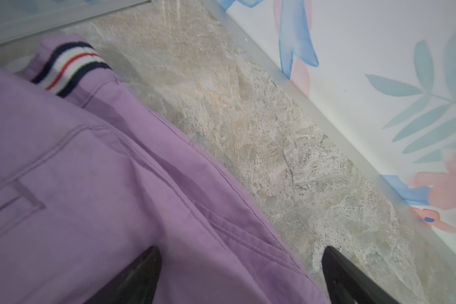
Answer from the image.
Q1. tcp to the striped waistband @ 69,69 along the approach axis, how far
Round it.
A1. 5 centimeters.

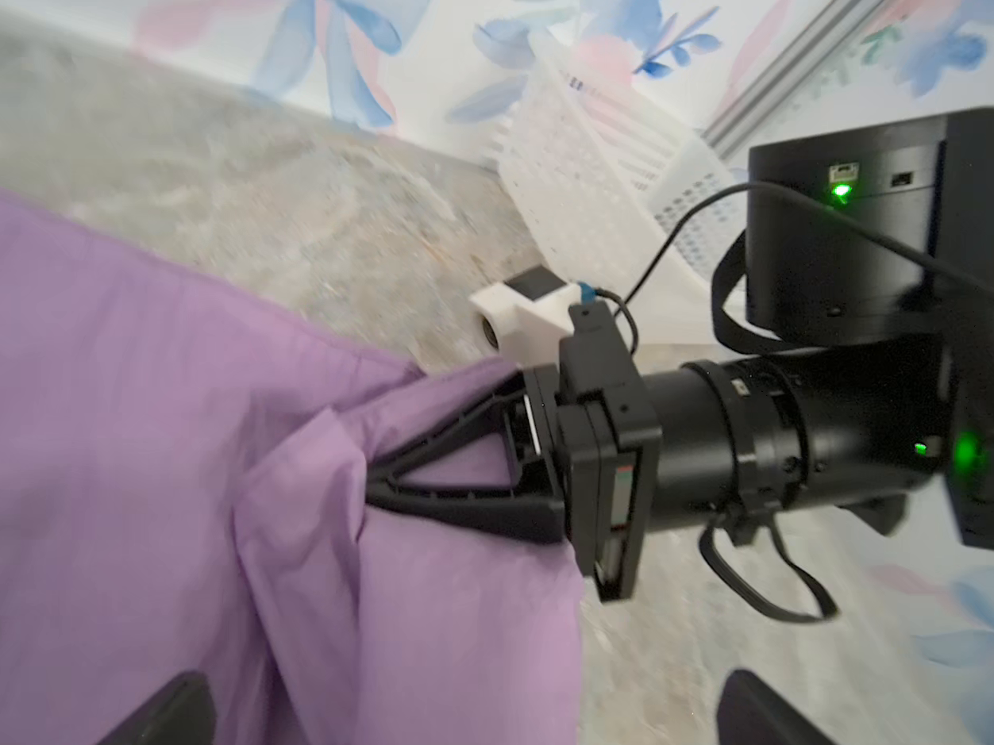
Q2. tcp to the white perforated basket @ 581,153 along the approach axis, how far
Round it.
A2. 37 centimeters.

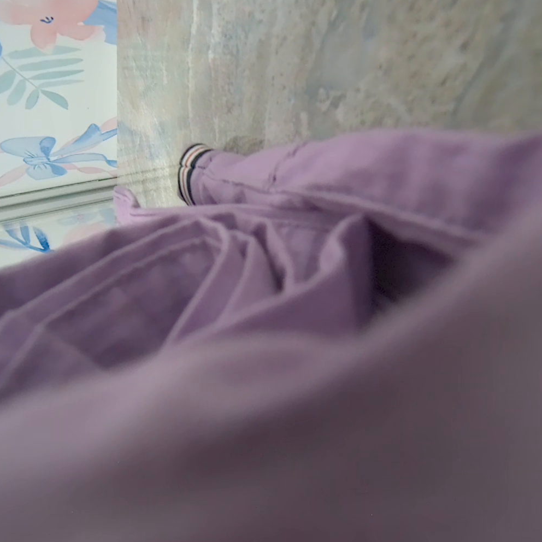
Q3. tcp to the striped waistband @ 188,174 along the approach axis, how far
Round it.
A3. 10 centimeters.

